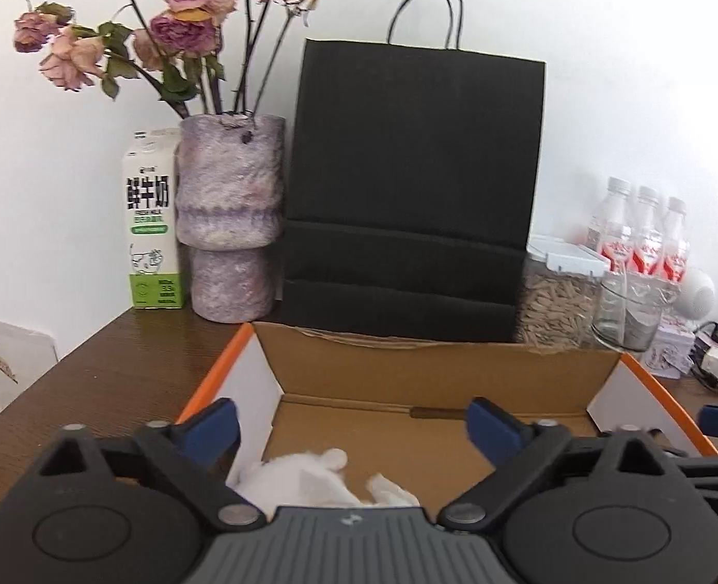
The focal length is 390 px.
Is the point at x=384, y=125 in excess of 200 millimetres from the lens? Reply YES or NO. YES
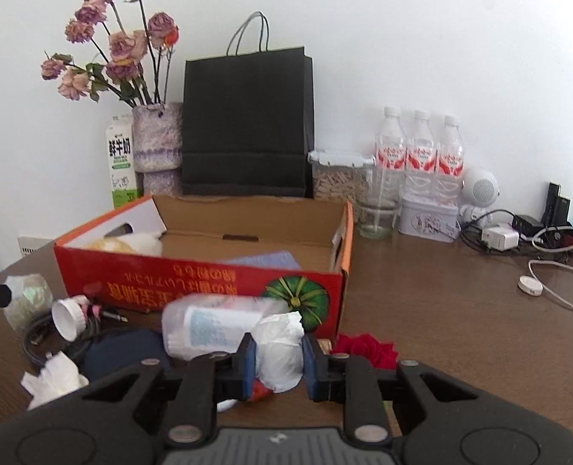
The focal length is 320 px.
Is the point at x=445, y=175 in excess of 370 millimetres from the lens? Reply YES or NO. YES
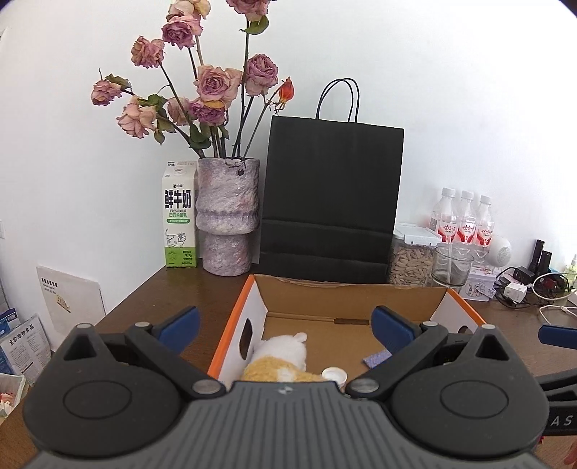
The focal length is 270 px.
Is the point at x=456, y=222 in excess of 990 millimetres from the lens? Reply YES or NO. NO
